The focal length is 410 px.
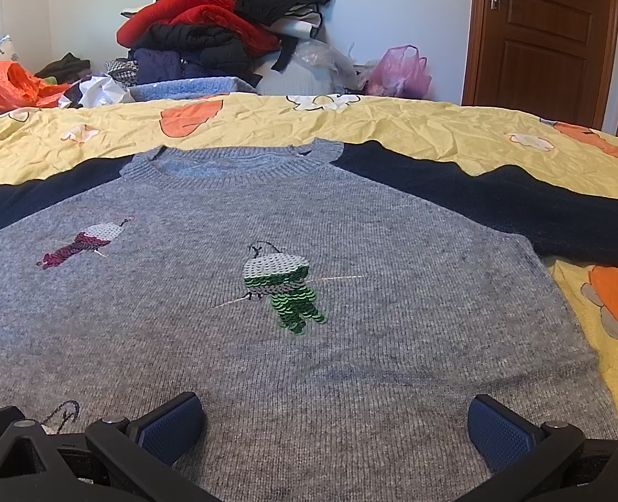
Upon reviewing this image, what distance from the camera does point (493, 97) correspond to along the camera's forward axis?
2016mm

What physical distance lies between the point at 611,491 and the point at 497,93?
7.794 feet

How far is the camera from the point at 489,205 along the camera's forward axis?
0.873 ft

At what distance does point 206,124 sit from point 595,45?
7.852 feet

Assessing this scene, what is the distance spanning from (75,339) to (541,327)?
0.222 m

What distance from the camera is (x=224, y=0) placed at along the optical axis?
1469 millimetres

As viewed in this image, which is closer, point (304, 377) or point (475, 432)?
point (475, 432)

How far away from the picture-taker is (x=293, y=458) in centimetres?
12.2

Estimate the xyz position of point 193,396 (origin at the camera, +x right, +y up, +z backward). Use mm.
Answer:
(-40, -48, -129)

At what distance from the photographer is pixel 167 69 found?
4.686 ft

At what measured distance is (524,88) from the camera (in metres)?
1.958

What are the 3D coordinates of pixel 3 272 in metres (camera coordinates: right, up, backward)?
(-0.209, -0.007, -0.223)

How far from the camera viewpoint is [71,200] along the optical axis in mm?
312

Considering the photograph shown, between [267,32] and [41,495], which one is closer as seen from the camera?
[41,495]

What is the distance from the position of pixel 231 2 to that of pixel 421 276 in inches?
68.00

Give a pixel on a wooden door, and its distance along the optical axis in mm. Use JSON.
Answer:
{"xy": [548, 16], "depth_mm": 1711}

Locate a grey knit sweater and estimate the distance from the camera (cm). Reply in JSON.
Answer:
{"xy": [212, 330], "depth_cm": 17.6}

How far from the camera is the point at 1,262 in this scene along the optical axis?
23.3 centimetres
